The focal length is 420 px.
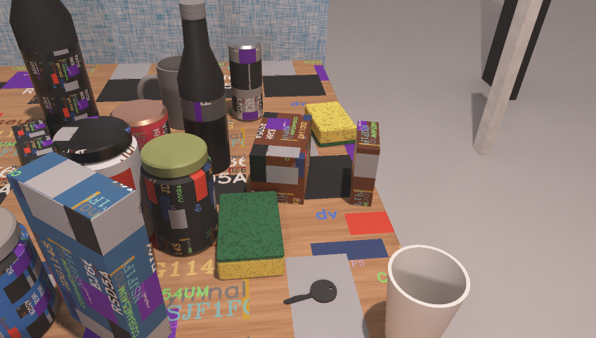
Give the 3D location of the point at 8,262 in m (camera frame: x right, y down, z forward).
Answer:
(-0.235, 0.076, 0.343)

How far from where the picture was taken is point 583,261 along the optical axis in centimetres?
152.9

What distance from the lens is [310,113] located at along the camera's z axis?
0.70 metres

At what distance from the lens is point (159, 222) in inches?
17.84

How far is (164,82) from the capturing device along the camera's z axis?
0.66 m

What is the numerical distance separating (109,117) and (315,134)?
32.9cm

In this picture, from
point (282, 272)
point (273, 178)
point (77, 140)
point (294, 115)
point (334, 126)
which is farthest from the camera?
point (334, 126)

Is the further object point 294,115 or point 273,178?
point 294,115

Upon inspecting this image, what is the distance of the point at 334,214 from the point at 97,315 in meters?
0.29

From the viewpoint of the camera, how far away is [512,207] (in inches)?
69.66

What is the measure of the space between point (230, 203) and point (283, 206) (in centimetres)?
7.9

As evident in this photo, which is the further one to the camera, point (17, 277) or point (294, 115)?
point (294, 115)

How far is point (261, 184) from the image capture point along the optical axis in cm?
54.5

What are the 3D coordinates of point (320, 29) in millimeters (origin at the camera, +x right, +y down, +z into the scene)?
(51, -310, 944)

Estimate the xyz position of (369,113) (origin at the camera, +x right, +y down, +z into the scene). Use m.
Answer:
(0.411, -0.322, 2.428)

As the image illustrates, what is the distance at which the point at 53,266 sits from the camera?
1.185ft

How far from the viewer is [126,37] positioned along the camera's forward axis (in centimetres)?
90.5

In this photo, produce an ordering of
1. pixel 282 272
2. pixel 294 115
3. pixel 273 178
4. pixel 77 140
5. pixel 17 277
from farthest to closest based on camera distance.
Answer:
pixel 294 115 > pixel 273 178 > pixel 282 272 > pixel 77 140 > pixel 17 277

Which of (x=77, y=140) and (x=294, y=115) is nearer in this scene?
(x=77, y=140)

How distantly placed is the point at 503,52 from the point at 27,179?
1.98 metres

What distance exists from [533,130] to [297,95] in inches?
77.32

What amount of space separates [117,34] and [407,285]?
31.64 inches

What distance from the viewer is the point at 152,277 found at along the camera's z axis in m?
0.35
